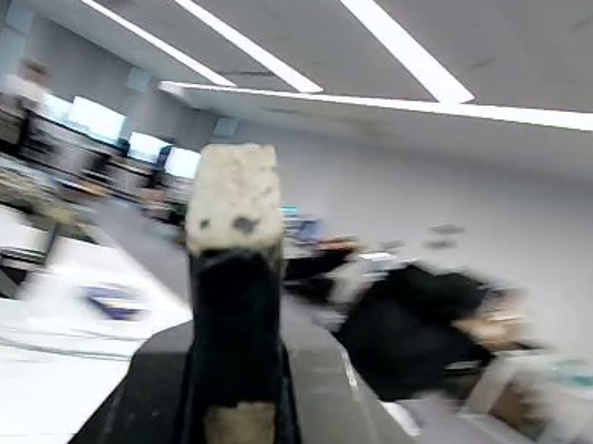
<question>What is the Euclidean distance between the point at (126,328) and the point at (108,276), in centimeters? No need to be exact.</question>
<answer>Close to 30cm.</answer>
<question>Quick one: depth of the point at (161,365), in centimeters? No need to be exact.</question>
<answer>I'd say 7cm.</answer>
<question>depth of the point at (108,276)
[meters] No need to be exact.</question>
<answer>Looks like 1.02m.</answer>
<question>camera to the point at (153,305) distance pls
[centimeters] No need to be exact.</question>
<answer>Approximately 95cm.</answer>
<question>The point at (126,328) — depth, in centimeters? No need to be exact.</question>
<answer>The camera is 76cm from the point at (126,328).</answer>
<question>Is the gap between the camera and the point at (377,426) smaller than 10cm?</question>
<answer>Yes.</answer>
